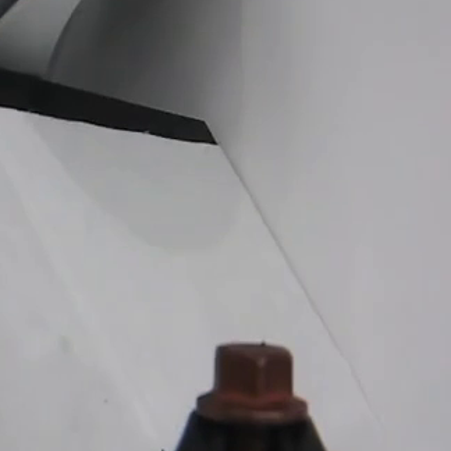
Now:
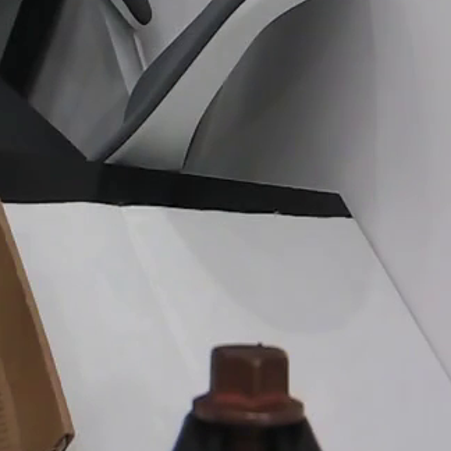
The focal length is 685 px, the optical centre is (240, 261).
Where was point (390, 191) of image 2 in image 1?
[258, 119]
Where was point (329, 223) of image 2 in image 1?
[196, 148]
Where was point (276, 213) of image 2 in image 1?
[145, 133]
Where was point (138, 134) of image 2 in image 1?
out of view
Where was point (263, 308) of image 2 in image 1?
[137, 226]
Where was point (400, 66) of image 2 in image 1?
out of view
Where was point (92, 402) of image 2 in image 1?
out of view
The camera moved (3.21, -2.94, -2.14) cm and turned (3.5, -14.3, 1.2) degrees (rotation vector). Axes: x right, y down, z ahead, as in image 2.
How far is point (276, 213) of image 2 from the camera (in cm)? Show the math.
In image 1: (145, 133)
Lens distortion: small
Without the rotation = (145, 133) rotated by (-3.5, 14.3, -1.2) degrees = (315, 177)
Disparity in x = 315 - 276 = 39 px
Pixels from centre = 315 - 240 = 75 px
Depth = (focal length * move right - pixels from centre * move ahead) / disparity = (685 * 3.21 - 75 * (-2.14)) / 39 = (2198.85 - (-160.5)) / 39 = 2359.35 / 39 = 60.5 cm
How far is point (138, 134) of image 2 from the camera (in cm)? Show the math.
In image 1: out of view, so can't triangulate
Estimated depth ≈ 54.2 cm
